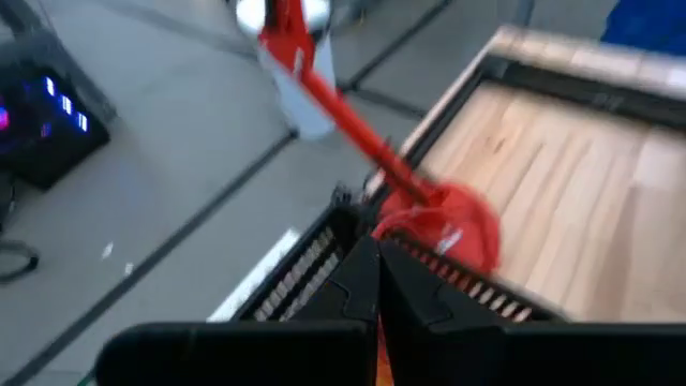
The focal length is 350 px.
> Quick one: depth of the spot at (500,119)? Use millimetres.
Around 541 mm.
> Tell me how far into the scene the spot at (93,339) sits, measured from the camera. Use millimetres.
It's roughly 1264 mm from the lens.
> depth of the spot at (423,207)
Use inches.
About 14.5 in.
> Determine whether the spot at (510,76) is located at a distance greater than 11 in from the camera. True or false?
true
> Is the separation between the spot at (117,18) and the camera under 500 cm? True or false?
true
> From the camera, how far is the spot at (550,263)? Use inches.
That's 15.3 in.
